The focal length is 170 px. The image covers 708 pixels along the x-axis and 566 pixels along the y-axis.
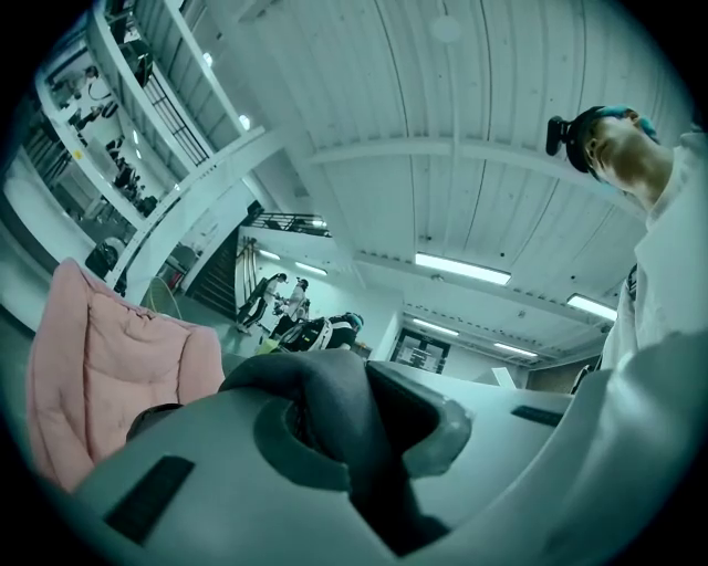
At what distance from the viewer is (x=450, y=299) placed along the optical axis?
3310 millimetres

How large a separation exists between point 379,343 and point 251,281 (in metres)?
3.721

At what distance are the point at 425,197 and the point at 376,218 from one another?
0.838m

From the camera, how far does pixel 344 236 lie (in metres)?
2.959

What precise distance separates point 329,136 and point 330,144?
0.325 feet

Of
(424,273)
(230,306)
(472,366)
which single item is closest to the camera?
(424,273)

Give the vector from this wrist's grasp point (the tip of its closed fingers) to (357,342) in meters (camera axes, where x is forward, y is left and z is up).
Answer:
(3.566, -0.036, -1.366)

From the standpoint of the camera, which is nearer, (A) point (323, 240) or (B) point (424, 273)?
(B) point (424, 273)

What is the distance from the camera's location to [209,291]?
2973 millimetres

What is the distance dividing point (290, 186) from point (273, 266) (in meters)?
3.949

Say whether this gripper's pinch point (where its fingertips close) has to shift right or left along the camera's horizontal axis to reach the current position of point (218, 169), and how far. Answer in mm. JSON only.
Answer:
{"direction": "left", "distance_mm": 1192}

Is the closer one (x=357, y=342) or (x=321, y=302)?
(x=357, y=342)

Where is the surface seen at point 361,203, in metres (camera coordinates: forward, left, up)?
(2.332, -0.077, 1.117)

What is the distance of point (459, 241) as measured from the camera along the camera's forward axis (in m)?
2.017

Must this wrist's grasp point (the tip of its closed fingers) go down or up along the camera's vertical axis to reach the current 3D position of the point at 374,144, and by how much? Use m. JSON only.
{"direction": "up", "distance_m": 1.373}

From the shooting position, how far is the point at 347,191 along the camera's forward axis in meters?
2.243

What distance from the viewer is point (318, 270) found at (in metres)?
4.547

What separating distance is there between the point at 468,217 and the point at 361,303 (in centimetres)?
304.6

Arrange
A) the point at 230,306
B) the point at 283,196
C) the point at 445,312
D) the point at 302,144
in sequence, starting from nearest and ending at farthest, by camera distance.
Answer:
1. the point at 302,144
2. the point at 230,306
3. the point at 445,312
4. the point at 283,196

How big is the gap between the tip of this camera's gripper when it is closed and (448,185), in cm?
197.9

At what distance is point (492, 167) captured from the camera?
1094 millimetres

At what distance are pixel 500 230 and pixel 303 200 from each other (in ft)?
24.665

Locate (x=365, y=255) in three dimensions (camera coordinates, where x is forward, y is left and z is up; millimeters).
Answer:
(3341, -195, 485)

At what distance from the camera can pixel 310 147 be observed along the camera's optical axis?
5.739 ft

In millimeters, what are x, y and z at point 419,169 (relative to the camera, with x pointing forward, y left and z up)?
(1502, -665, 1153)

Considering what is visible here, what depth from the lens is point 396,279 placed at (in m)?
3.708
